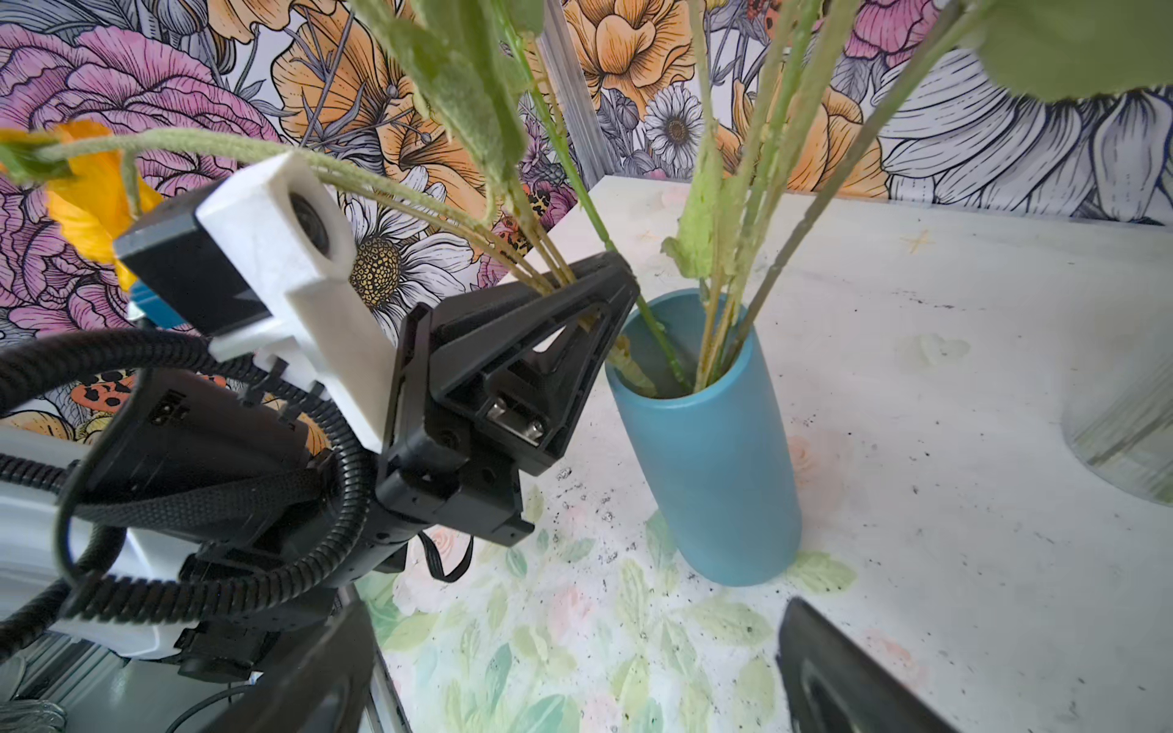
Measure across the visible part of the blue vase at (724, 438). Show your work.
Actual size: about 7.8 cm
Edges: (640, 466), (781, 420)
Size in the image = sqrt((781 - 640)^2 + (466 - 420)^2) = 148 px
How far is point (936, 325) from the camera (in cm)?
37.1
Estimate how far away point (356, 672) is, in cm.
8.5
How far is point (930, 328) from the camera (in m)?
0.372
